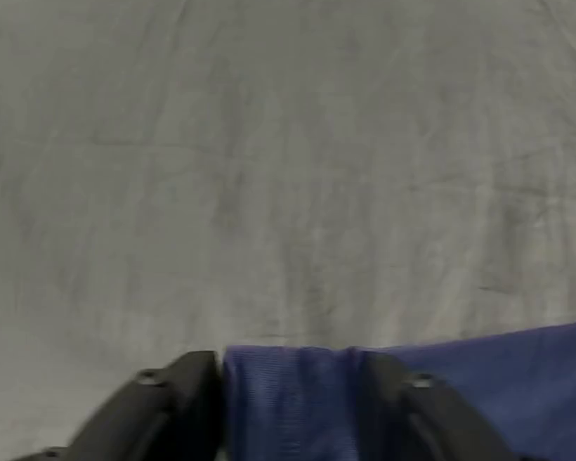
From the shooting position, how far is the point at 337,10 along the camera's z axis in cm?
16.1

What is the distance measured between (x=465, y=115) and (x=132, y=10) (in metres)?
0.160

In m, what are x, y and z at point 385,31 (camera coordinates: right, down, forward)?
(0.043, -0.086, 0.156)

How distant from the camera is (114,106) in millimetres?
142

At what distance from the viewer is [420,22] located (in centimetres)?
15.8

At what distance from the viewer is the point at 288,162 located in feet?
0.432

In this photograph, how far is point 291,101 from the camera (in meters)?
0.140

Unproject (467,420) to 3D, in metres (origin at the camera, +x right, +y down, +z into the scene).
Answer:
(0.036, 0.039, 0.071)

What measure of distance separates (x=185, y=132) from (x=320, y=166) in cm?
5.0

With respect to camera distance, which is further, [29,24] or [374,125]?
[29,24]

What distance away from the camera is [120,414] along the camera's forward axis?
7.3 centimetres

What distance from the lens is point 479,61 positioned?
0.149 m

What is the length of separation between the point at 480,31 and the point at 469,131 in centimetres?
6.4

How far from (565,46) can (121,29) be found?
22.0 centimetres

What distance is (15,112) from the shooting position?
0.143 metres

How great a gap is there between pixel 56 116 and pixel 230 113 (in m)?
0.074

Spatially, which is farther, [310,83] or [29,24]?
[29,24]

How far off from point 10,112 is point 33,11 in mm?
78

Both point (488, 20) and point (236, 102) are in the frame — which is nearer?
point (236, 102)

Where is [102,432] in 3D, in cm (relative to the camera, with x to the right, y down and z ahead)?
(-3.5, 3.9, 6.6)

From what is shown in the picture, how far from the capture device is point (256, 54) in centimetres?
15.0
